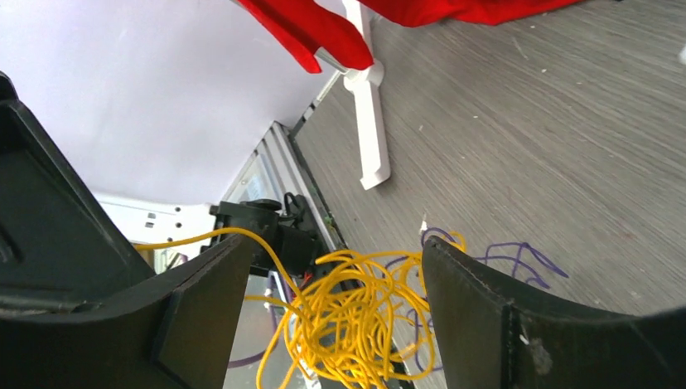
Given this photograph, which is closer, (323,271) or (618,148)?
(618,148)

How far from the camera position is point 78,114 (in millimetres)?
560

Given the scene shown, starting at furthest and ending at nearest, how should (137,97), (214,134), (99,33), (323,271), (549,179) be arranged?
(214,134), (137,97), (99,33), (323,271), (549,179)

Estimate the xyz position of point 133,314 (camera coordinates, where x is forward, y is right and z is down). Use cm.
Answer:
(6.7, -4.0, 2.3)

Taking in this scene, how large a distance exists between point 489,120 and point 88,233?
13.98 inches

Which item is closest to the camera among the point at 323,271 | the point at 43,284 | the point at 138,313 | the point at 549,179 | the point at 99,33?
the point at 138,313

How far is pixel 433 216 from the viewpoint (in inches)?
14.98

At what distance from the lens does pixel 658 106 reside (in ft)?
0.871

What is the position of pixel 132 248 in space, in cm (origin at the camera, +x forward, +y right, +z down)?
(10.4, -6.2, 1.6)

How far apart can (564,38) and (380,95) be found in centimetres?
22.9

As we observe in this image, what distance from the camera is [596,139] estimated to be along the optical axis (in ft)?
0.948

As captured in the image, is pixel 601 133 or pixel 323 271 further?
pixel 323 271

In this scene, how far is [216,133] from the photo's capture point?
0.679 metres

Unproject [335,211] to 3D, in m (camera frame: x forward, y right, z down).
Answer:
(0.501, -0.011, 0.024)

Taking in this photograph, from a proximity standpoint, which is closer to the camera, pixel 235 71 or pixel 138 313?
pixel 138 313

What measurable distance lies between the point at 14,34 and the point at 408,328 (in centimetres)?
61.6

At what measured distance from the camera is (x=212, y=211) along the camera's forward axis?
0.398 m

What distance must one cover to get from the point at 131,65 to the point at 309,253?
399mm

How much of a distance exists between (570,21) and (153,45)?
54.4 cm

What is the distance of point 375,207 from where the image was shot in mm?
447

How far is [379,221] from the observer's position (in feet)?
1.431

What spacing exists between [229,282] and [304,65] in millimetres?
302

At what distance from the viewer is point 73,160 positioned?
23.76 inches
